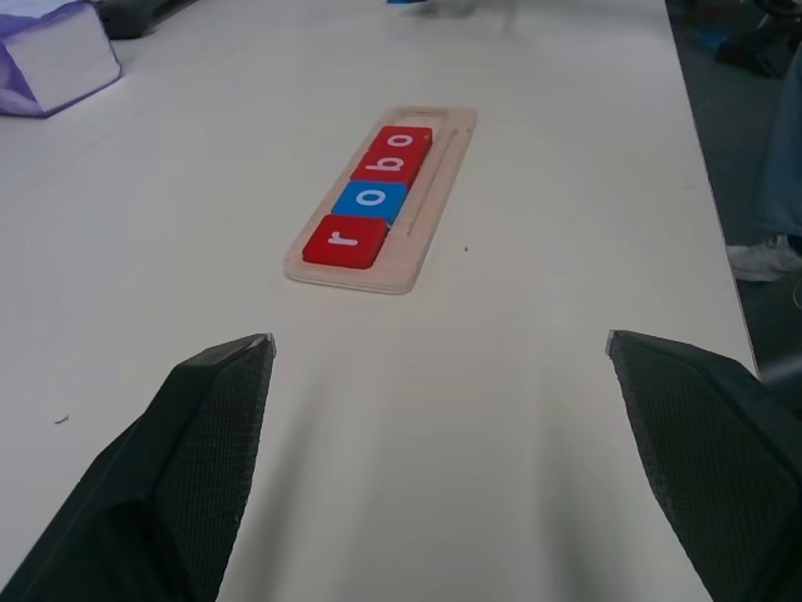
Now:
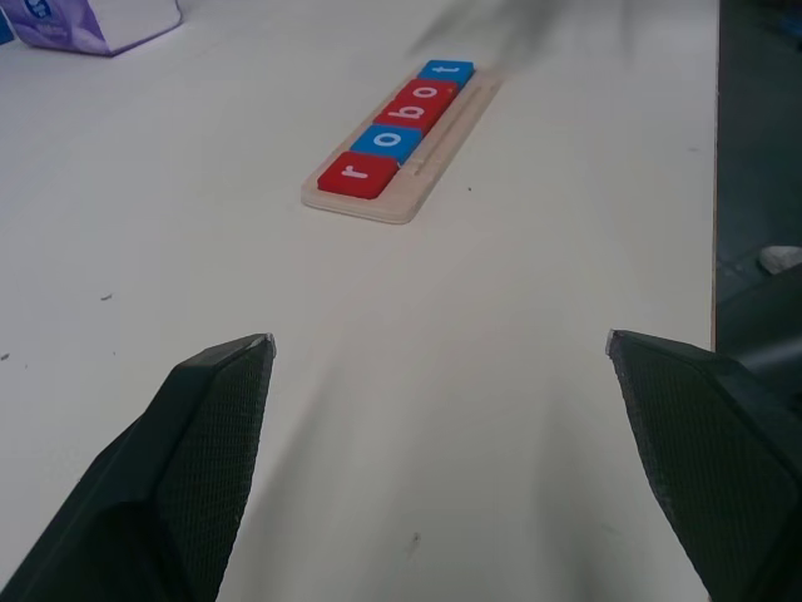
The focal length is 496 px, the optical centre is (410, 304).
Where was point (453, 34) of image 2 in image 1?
[415, 74]
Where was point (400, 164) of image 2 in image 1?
[390, 225]
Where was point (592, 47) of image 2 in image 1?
[558, 79]
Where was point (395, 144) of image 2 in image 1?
[380, 202]
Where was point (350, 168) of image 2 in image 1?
[336, 235]
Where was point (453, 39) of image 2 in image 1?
[415, 79]
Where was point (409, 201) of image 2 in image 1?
[406, 266]
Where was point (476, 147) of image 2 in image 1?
[465, 197]
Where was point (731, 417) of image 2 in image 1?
on the gripper
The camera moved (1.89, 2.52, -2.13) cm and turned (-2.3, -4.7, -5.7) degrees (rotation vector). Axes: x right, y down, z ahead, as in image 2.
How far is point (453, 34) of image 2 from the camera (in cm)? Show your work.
Match in image 1: (415, 74)
Lens distortion: small
Without the rotation = (415, 74) rotated by (2.3, 4.7, 5.7) degrees = (481, 52)
Disparity in x = 481 - 453 = 28 px
Pixels from centre = 481 - 410 = 71 px
Depth = (focal length * move right - pixels from centre * move ahead) / disparity = (496 * 1.89 - 71 * (-2.13)) / 28 = (937.44 - (-151.23)) / 28 = 1088.67 / 28 = 38.9 cm
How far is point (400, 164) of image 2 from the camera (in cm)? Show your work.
Match in image 1: (390, 225)
Lens distortion: small
Without the rotation = (390, 225) rotated by (2.3, 4.7, 5.7) degrees = (440, 205)
Disparity in y = 205 - 164 = 41 px
Pixels from centre = 205 - 304 = -99 px
Depth = (focal length * move down - pixels from centre * move ahead) / disparity = (496 * 2.52 - (-99) * (-2.13)) / 41 = (1249.92 - 210.87) / 41 = 1039.05 / 41 = 25.3 cm
